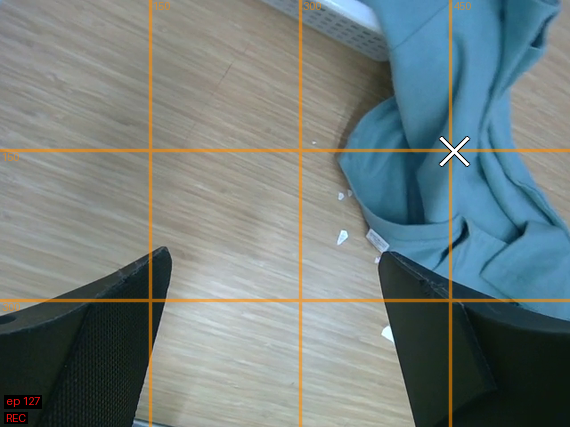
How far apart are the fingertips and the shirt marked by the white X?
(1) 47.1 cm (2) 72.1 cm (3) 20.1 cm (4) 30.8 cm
(3)
